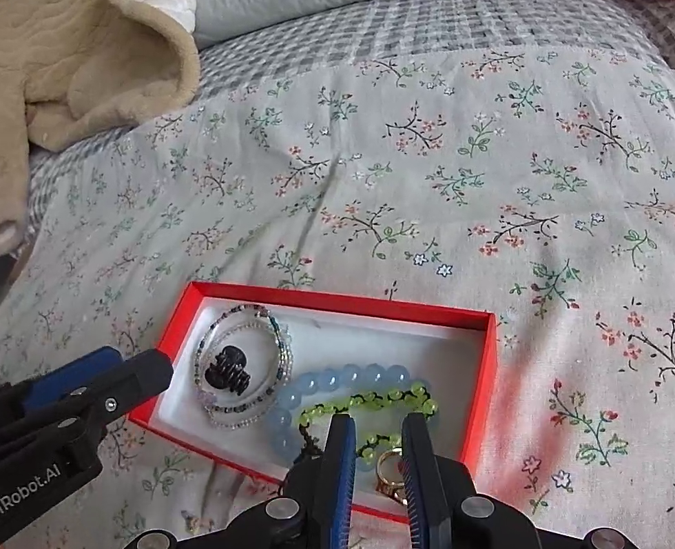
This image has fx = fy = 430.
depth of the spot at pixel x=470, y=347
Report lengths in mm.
~175 millimetres
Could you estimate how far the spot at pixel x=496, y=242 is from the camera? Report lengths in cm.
~25.2 centimetres
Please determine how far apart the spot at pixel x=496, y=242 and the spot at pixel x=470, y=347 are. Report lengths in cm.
~10.2 centimetres
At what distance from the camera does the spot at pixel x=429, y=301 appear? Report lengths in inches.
~9.6 inches
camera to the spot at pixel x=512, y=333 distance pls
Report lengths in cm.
~21.6 centimetres
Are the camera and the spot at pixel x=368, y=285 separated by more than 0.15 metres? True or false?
true
